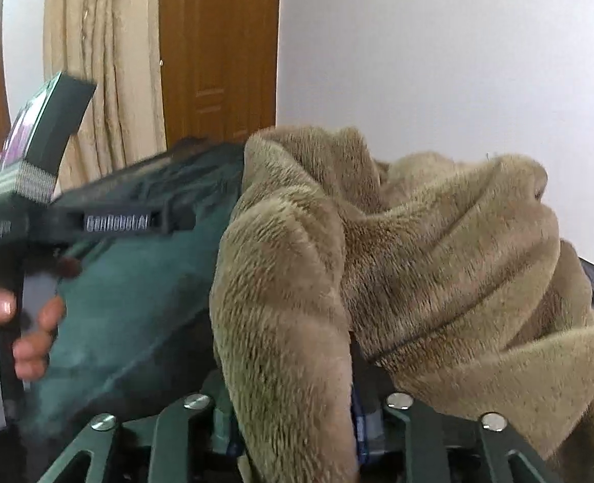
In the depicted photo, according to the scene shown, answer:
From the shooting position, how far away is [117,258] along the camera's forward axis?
0.964 feet

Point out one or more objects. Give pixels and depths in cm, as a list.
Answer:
- fleece garment [423, 267]: 12.8 cm

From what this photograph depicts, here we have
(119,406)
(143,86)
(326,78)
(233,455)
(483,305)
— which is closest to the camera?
(233,455)

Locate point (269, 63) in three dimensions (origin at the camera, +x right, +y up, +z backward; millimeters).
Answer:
(-164, 1065, -1678)

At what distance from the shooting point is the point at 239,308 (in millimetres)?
78

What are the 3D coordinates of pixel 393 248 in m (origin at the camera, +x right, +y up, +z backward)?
(0.041, -0.003, -0.130)

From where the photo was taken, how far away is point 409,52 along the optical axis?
1.245 meters

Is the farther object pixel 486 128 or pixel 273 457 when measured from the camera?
pixel 486 128

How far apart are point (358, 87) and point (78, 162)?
1.322 metres

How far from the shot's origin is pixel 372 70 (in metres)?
1.395

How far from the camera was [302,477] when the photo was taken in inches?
2.36

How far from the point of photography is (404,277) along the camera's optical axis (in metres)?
0.128

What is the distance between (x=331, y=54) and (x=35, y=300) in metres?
1.711

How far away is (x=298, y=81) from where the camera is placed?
165.5cm

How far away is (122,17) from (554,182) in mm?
1825

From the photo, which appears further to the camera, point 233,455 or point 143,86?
point 143,86

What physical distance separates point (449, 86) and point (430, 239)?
1454 millimetres

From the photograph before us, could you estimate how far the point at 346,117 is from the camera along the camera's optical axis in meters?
1.591
